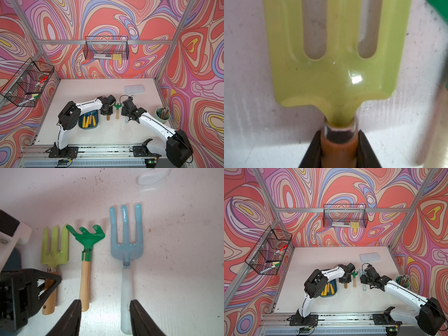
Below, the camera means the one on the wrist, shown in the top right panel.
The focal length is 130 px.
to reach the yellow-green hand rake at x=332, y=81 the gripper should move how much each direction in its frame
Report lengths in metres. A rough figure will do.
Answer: left 0.00; up 0.05; back 0.00
